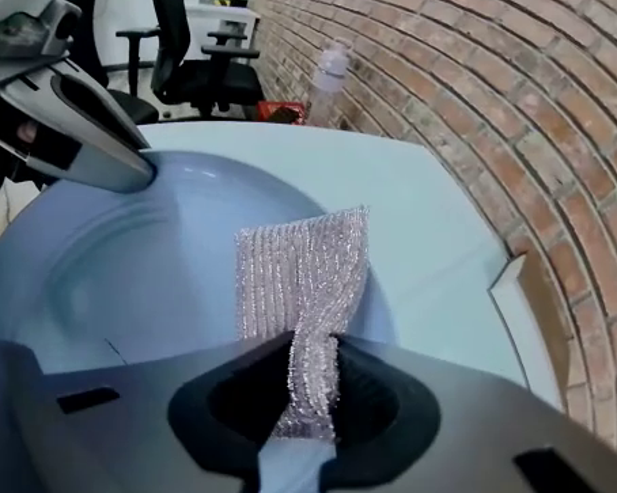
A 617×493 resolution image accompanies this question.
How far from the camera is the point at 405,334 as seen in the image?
15.9 cm

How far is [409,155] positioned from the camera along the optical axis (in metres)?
0.333

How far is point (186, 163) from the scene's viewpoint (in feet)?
0.403

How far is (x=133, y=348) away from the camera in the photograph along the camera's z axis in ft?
0.305

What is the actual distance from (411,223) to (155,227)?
25.4 cm

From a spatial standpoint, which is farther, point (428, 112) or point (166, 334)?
point (428, 112)

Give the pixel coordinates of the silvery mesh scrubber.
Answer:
[301, 268]

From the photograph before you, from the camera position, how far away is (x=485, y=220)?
32.3cm

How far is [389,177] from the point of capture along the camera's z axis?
264 mm

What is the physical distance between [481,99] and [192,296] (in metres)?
0.527

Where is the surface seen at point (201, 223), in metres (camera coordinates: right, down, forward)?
(-0.073, -0.015, 0.132)

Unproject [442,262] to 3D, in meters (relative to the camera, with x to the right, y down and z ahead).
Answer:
(0.158, 0.021, 0.217)

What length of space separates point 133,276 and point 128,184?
5.8cm

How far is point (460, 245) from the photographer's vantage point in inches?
9.84

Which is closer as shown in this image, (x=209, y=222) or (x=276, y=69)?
(x=209, y=222)

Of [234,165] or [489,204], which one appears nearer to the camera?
[234,165]

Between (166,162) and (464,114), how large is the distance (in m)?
0.494

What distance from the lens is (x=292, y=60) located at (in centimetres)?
75.6
